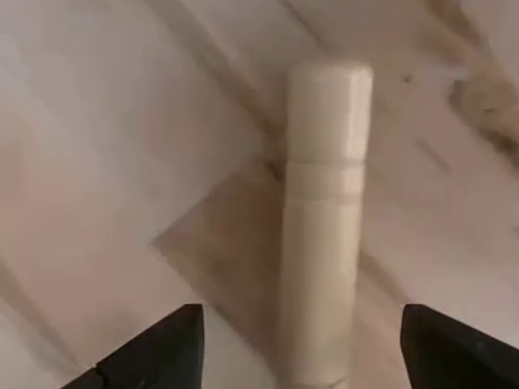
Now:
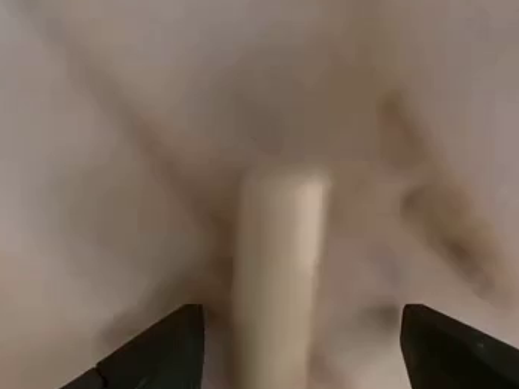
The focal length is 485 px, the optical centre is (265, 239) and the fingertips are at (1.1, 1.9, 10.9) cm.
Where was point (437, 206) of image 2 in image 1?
[485, 97]
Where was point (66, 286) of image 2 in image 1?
[126, 194]
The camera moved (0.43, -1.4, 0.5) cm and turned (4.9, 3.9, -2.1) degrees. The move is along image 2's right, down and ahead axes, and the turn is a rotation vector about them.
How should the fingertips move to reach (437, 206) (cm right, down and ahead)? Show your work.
In image 1: (485, 97)
Lens distortion: small
Corrected for the turn = (485, 97) rotated by (-4.9, -3.9, 2.1) degrees = (446, 151)
Disparity in y = 151 - 206 = -55 px
Pixels from centre = 151 - 239 = -88 px
Depth = (focal length * move down - pixels from centre * move ahead) / disparity = (485 * (-1.4) - (-88) * 0.5) / (-55) = (-679 - (-44)) / (-55) = -635 / (-55) = 11.5 cm
Right of the camera = (x - centre x) * depth / focal length = (437 - 265) * 11.5 / 485 = 4.1 cm
Down from the camera = (y - centre y) * depth / focal length = (206 - 239) * 11.5 / 485 = -0.8 cm
From the fingertips = (right, down, depth) - fingertips = (4.1, -0.8, 11.5) - (1.1, 1.9, 10.9) = (3.0, -2.7, 0.6) cm
Between the fingers? no
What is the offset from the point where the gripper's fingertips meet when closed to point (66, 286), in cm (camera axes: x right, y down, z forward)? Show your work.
In image 1: (126, 194)
Lens distortion: small
Corrected for the turn = (126, 194) rotated by (-4.9, -3.9, 2.1) degrees = (91, 229)
Disparity in y = 229 - 286 = -57 px
Pixels from centre = 229 - 239 = -10 px
Depth = (focal length * move down - pixels from centre * move ahead) / disparity = (485 * (-1.4) - (-10) * 0.5) / (-57) = (-679 - (-5)) / (-57) = -674 / (-57) = 11.8 cm
Right of the camera = (x - centre x) * depth / focal length = (66 - 265) * 11.8 / 485 = -4.8 cm
Down from the camera = (y - centre y) * depth / focal length = (286 - 239) * 11.8 / 485 = 1.1 cm
From the fingertips = (right, down, depth) - fingertips = (-4.8, 1.1, 11.8) - (1.1, 1.9, 10.9) = (-5.9, -0.8, 0.9) cm
Between the fingers? no
